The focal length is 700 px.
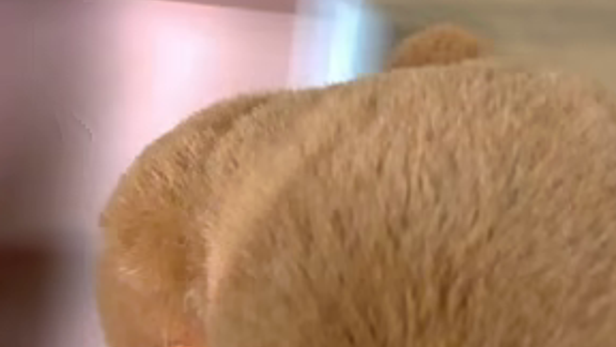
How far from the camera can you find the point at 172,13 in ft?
1.23

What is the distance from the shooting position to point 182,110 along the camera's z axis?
1.222 feet

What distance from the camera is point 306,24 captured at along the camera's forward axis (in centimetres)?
35.5

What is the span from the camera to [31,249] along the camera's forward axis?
0.39 m

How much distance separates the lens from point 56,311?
1.279ft

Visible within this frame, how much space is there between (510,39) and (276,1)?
4.52 inches

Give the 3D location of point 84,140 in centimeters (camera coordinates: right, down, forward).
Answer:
(-11.5, -1.8, 38.6)

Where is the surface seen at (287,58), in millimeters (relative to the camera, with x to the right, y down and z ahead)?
(-9, -59, 357)

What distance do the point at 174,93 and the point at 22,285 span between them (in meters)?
0.13

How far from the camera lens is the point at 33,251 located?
1.289 ft

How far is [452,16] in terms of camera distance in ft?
1.11

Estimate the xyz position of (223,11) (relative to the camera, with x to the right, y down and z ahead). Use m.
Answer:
(-0.043, -0.084, 0.366)

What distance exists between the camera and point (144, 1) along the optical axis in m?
0.38

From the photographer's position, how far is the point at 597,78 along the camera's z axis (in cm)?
32.0
